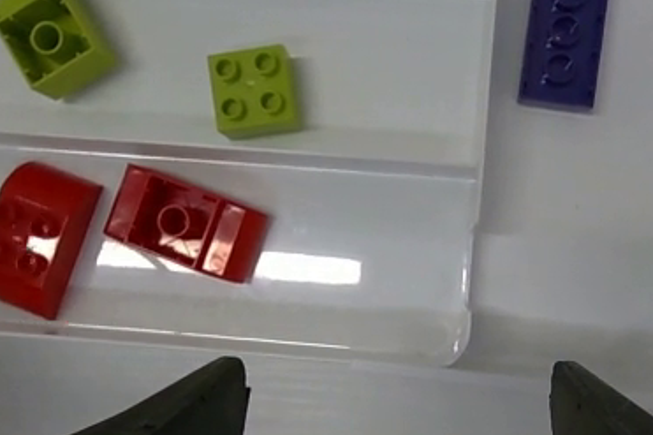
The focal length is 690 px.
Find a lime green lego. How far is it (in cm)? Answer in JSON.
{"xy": [51, 37], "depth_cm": 28.6}
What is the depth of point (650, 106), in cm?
30.0
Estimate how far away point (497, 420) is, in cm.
30.4
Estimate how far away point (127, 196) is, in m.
0.280
